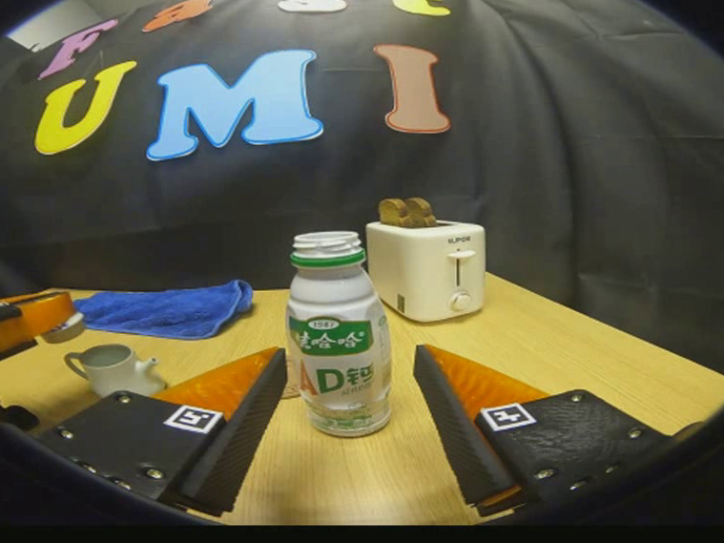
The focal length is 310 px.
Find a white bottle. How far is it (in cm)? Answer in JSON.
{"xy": [336, 311], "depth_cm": 16.2}
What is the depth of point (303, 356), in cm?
17.5
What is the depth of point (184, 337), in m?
0.39
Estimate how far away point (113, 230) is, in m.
0.57
